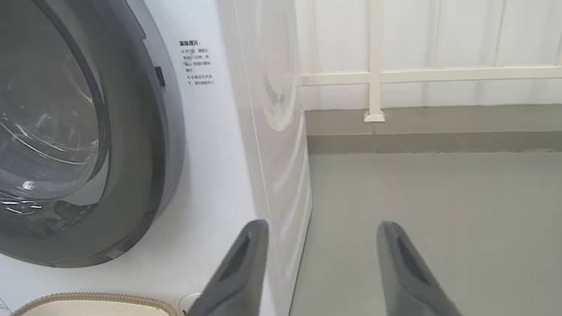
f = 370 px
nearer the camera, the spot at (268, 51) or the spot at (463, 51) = spot at (268, 51)
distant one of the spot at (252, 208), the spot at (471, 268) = spot at (471, 268)
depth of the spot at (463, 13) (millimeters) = 1024
